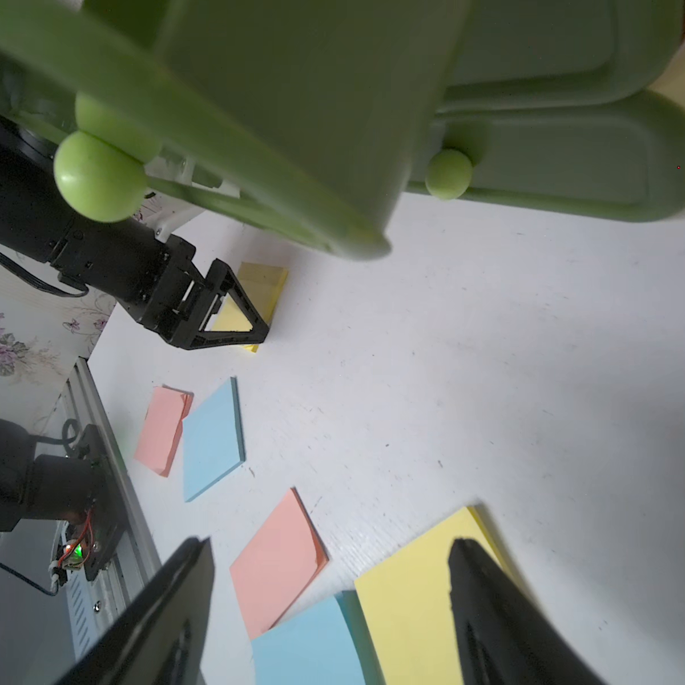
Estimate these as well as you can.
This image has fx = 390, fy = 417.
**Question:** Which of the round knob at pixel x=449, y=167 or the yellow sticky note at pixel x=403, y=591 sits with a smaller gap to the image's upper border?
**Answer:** the round knob

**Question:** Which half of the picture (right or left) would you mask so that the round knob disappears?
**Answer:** right

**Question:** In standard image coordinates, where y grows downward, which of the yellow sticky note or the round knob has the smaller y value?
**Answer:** the round knob

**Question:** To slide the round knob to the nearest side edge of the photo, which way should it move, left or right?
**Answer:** right

